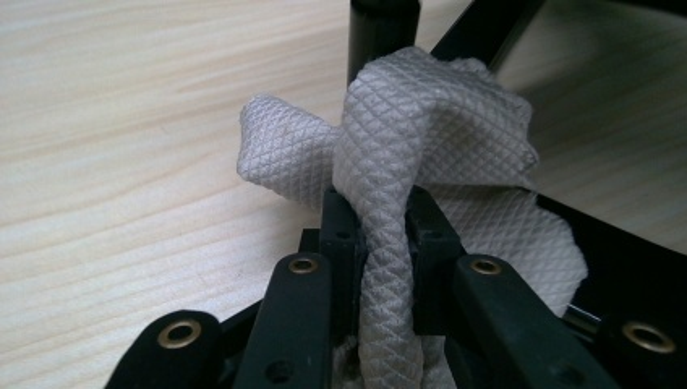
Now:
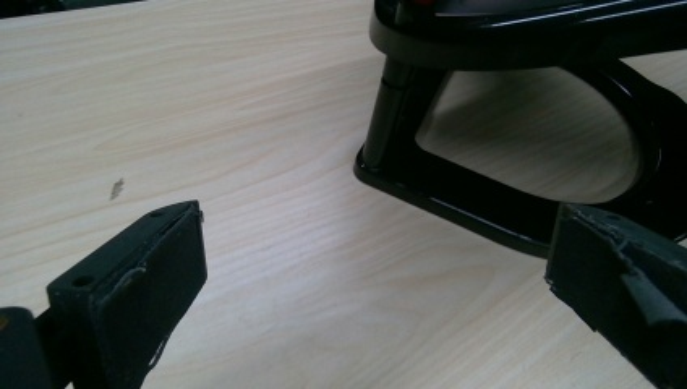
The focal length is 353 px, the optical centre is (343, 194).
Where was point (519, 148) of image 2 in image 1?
[644, 158]
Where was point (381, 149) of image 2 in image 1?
hidden
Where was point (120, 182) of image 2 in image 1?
out of view
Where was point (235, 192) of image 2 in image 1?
[128, 225]
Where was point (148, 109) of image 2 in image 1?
[47, 91]
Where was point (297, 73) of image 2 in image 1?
[276, 40]
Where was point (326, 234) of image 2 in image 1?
hidden
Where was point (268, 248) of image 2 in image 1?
hidden
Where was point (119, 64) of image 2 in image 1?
[35, 31]
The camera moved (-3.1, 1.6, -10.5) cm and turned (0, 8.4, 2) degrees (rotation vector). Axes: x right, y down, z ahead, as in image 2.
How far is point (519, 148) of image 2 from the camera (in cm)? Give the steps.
Match in image 1: (644, 158)
Lens distortion: small
Corrected for the turn = (644, 158) rotated by (0, -8.4, -2) degrees = (563, 153)
Parallax in x = 563 - 519 = 44 px
Pixels from centre = 563 - 343 = 220 px
Depth = (focal length · move right - pixels from centre · move ahead) / parallax = (353 · (-3.1) - 220 · (-10.5)) / 44 = (-1094.3 - (-2310)) / 44 = 1215.7 / 44 = 27.6 cm
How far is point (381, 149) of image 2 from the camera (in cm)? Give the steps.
Match in image 1: hidden, so can't triangulate
Depth ≈ 22.4 cm
